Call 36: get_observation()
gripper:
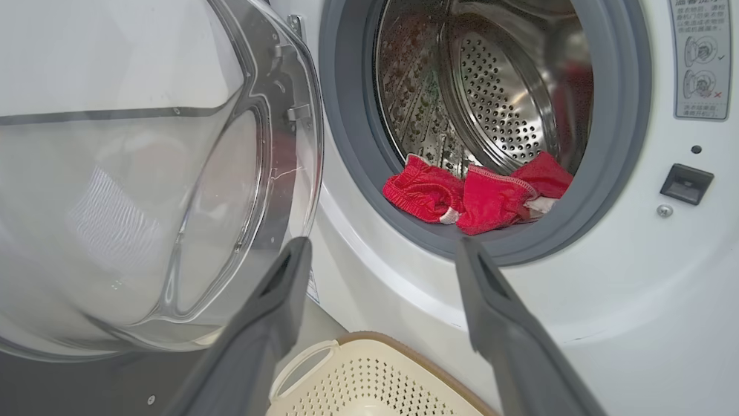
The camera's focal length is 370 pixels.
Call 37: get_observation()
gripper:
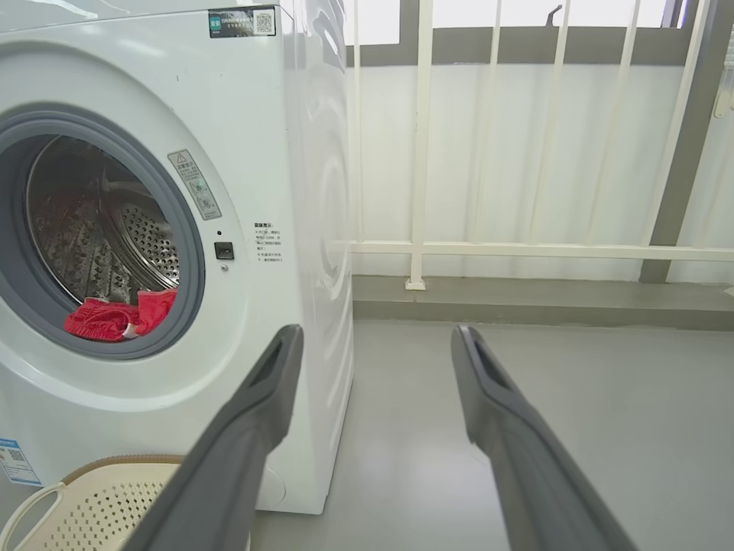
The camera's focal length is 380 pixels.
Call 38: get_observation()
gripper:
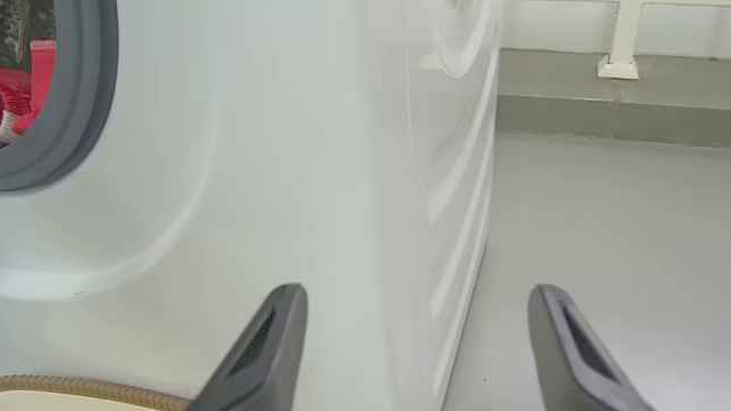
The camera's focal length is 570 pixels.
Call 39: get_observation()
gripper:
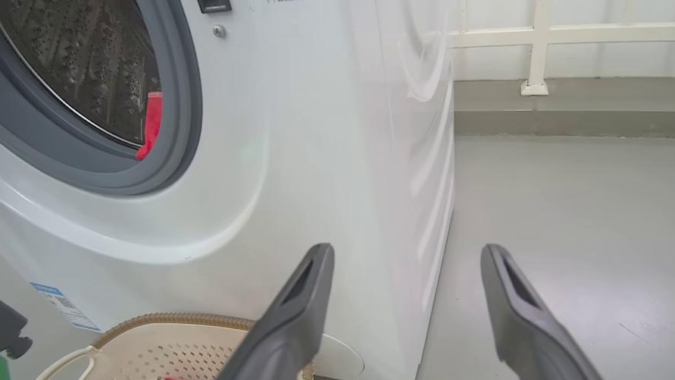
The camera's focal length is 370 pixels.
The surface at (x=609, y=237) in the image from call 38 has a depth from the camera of 74 centimetres.
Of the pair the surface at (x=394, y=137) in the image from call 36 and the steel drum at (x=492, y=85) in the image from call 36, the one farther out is the steel drum at (x=492, y=85) in the image from call 36.
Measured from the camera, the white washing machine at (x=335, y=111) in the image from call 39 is 24 centimetres away.
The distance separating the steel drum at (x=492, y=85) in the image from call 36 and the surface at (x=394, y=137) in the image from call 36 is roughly 28 centimetres.
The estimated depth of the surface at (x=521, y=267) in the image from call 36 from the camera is 35 centimetres.
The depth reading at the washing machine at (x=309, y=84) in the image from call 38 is 23 centimetres.
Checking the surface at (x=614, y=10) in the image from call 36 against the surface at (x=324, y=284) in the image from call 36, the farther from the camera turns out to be the surface at (x=324, y=284) in the image from call 36.
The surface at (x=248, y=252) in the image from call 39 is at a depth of 36 centimetres.
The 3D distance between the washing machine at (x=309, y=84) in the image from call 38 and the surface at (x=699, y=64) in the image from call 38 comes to 101 centimetres.
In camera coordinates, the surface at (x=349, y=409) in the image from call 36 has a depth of 56 centimetres.
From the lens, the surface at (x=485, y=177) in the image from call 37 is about 121 centimetres away.
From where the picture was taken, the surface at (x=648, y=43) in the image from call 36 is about 20 centimetres away.
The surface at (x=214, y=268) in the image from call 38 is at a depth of 32 centimetres.
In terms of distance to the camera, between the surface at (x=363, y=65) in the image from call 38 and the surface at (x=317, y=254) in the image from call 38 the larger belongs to the surface at (x=317, y=254) in the image from call 38.
